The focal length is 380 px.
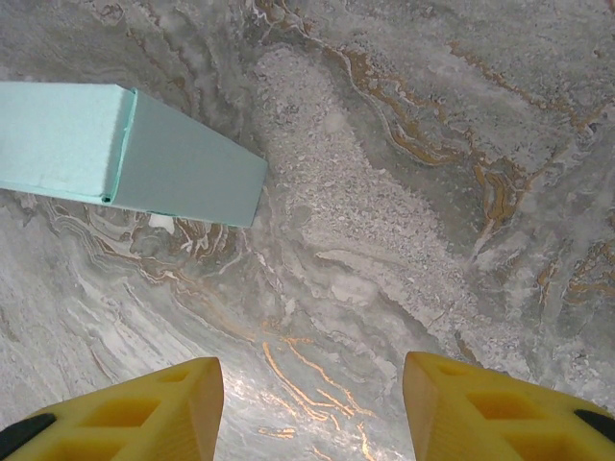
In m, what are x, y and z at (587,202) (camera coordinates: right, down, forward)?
(0.125, -0.013, 0.166)

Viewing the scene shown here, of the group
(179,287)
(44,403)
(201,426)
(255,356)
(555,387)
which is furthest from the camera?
(44,403)

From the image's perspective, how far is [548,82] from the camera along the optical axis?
17.4cm

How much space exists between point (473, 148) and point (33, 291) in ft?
1.052

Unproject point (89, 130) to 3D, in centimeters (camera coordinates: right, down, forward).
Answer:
(-7.7, -3.5, 13.0)

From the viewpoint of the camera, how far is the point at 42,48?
0.296 m

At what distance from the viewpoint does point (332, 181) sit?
20.8cm

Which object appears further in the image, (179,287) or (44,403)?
(44,403)

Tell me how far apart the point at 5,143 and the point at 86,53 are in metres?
0.174

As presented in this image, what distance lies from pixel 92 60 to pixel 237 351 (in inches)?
9.36

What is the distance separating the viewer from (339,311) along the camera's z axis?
7.96 inches

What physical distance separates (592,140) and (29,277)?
37.1cm

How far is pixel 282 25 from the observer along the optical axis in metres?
0.224

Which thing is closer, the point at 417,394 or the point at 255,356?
the point at 417,394

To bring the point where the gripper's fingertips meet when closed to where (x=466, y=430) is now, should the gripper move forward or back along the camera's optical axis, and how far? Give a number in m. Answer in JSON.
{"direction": "back", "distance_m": 0.034}

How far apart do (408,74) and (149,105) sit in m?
0.132

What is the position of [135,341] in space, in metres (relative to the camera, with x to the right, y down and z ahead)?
(-0.116, 0.074, 0.248)

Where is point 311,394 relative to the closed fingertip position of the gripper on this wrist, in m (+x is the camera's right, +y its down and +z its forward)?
(0.001, 0.054, 0.111)

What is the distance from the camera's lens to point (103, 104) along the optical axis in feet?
0.424

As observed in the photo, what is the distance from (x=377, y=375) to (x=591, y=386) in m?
0.093

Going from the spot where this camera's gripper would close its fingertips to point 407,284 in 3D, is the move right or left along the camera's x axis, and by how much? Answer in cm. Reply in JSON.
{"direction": "right", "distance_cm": 4.9}

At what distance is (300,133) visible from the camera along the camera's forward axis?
216mm

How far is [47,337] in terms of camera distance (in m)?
0.276

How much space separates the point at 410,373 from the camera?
8.8 cm

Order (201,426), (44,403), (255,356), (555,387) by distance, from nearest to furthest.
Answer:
(201,426) < (555,387) < (255,356) < (44,403)

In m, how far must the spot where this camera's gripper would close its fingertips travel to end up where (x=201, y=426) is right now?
0.029

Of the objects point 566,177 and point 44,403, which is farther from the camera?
point 44,403
